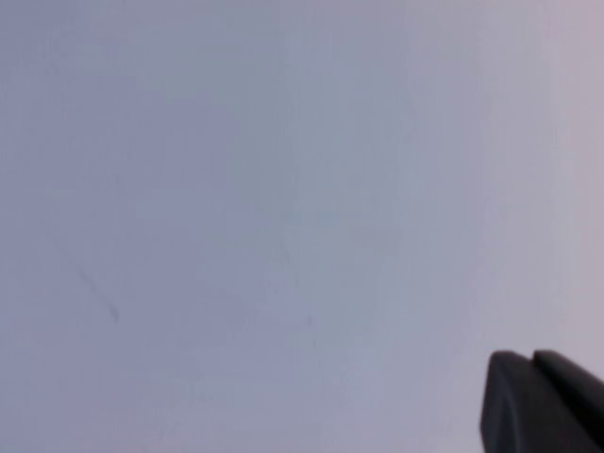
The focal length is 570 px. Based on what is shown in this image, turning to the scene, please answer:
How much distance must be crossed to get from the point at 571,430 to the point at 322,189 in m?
0.246

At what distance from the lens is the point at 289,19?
31.1 cm

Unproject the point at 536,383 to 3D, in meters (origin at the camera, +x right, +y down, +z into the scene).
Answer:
(0.040, 0.025, 0.098)

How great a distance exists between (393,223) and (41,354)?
209mm

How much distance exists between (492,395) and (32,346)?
0.909 feet

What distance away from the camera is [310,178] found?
12.62 inches

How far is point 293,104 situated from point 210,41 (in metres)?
0.055

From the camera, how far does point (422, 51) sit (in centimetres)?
31.9

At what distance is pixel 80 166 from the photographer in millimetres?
308

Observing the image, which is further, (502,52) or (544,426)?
(502,52)

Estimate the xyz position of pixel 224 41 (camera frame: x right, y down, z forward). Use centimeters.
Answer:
(-4.0, -10.6, 30.8)

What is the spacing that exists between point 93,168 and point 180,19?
0.301ft

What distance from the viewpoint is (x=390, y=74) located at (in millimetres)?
319

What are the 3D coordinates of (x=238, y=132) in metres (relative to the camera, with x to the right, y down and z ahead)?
(-0.034, -0.059, 0.314)

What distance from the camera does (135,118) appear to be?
308 mm

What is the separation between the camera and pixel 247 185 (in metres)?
0.318

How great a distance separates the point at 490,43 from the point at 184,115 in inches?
6.86

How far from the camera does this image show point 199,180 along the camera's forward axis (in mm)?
315

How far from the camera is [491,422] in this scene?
4.42 inches
